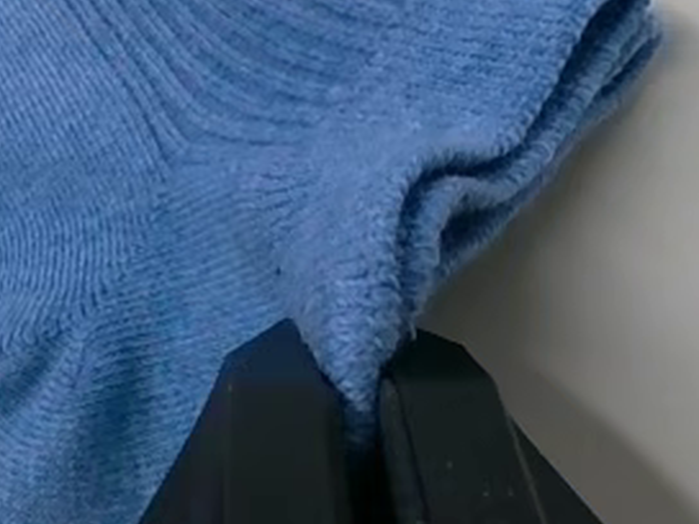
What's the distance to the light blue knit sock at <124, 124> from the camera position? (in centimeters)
12.6 centimeters
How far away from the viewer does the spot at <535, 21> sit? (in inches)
3.6 inches
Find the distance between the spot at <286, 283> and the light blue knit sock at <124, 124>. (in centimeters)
4.5 centimeters
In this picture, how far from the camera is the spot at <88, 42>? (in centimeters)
13.2 centimeters
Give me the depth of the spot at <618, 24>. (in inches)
3.6 inches
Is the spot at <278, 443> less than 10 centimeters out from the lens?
Yes
